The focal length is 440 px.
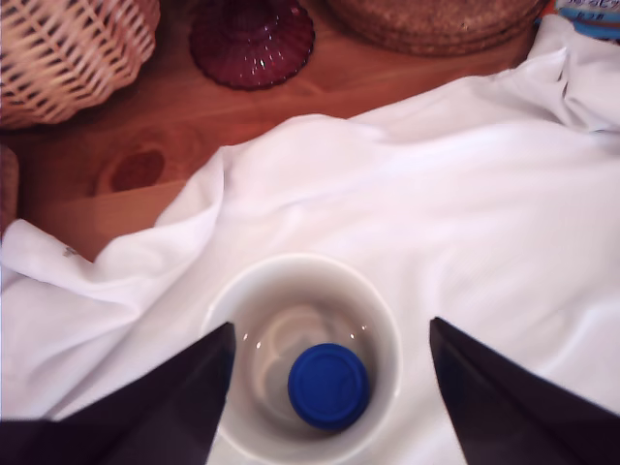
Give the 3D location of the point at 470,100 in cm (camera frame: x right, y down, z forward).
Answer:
(11.2, -9.3, 31.4)

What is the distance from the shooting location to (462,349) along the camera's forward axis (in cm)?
10.7

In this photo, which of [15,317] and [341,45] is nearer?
[15,317]

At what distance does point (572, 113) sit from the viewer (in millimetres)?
298

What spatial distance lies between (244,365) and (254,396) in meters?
0.017

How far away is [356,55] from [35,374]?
0.303 meters

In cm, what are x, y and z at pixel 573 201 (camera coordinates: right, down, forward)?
(16.9, -1.9, 28.7)

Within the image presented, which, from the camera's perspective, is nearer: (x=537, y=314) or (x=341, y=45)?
(x=537, y=314)

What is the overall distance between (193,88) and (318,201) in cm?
13.7

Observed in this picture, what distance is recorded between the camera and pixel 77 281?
242mm

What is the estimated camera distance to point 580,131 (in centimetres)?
29.7

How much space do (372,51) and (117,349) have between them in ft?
0.902

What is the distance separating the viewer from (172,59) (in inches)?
13.58

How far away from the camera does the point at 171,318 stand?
260 mm

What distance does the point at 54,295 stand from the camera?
0.825 feet

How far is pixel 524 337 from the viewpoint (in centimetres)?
26.0
